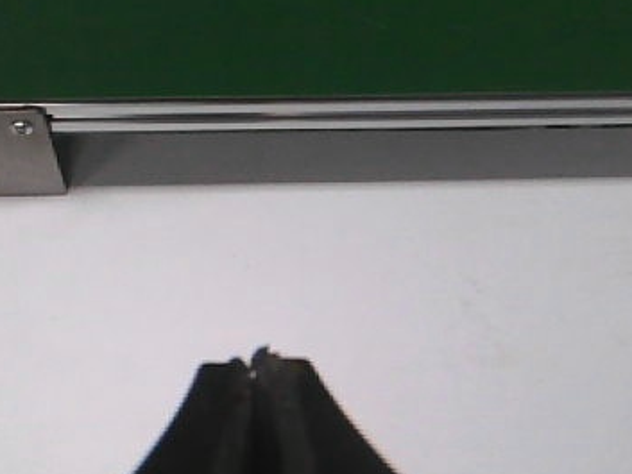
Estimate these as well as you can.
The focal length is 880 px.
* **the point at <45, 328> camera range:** 334 millimeters
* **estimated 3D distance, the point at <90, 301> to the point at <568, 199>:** 204 millimeters
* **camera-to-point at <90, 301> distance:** 340 millimeters
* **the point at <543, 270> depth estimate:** 369 millimeters
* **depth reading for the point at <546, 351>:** 357 millimeters
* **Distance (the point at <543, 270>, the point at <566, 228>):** 23 millimeters
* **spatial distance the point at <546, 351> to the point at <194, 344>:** 139 millimeters
